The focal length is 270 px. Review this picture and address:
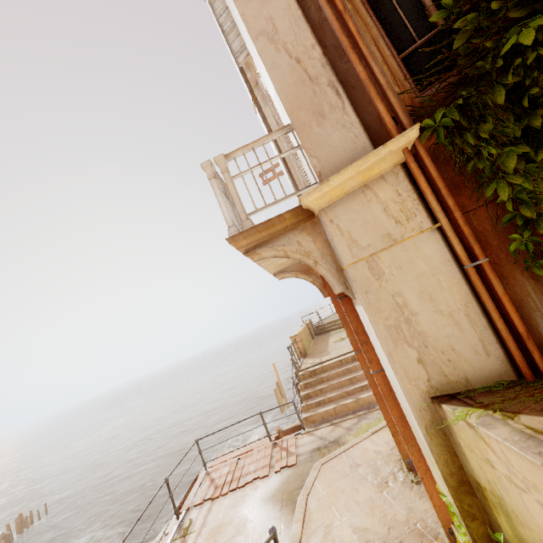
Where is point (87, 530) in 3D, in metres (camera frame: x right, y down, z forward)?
(-16.11, 22.73, 23.81)

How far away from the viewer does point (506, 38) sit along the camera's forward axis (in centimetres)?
218

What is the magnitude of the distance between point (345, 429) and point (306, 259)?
639 centimetres

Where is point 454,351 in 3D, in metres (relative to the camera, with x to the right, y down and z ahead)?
(1.76, 0.77, 2.61)

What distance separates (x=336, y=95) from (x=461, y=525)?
15.5 feet

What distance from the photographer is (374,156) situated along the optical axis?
275 centimetres

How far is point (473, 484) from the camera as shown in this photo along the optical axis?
2.55 m

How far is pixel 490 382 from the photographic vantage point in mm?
2494

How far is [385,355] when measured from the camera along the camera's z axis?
294 cm

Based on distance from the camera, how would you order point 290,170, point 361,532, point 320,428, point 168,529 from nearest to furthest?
1. point 361,532
2. point 290,170
3. point 320,428
4. point 168,529

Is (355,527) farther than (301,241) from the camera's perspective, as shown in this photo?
Yes

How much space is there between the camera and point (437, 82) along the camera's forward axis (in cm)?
302

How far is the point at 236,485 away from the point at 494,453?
6982 millimetres

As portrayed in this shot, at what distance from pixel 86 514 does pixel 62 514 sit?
5483mm

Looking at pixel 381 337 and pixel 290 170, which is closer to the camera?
pixel 381 337

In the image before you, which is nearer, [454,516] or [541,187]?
[541,187]

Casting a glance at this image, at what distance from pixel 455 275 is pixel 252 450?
28.2 feet

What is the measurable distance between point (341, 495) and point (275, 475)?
94.8 inches

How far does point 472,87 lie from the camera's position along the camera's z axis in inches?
104

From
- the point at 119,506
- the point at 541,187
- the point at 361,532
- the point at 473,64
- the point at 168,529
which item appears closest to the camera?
the point at 541,187

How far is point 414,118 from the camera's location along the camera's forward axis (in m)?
2.97

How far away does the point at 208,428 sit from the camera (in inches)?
1517

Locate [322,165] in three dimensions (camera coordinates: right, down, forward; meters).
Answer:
(0.61, -1.27, 3.25)
